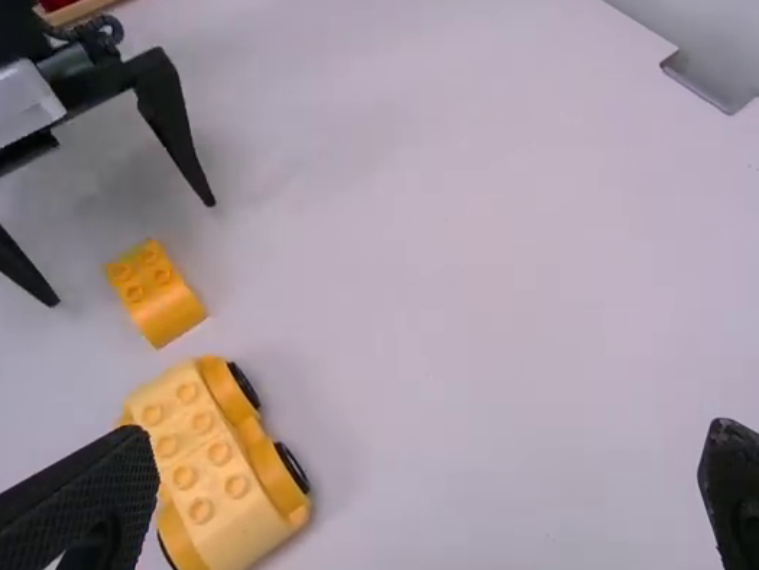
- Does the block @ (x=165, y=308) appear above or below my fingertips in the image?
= above
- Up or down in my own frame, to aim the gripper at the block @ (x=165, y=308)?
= down
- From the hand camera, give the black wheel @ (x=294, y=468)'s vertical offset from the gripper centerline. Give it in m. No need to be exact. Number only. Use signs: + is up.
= -0.13
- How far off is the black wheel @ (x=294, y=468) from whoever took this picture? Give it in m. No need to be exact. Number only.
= 0.26
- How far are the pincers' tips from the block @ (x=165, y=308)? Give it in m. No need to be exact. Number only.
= 0.24
